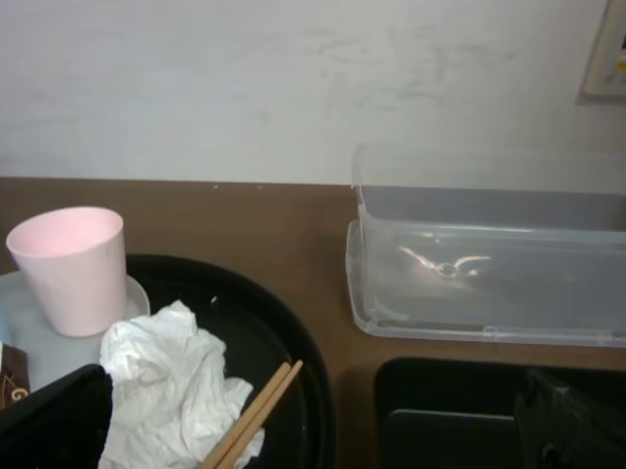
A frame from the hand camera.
Operator: To bring the pink cup to the middle of the view, should the viewport pan left or right?
Options: left | right
Robot: left
Operator: If this image were split down the middle into two tiles, which tile would hold the pink cup, left or right?
Options: right | left
Robot: left
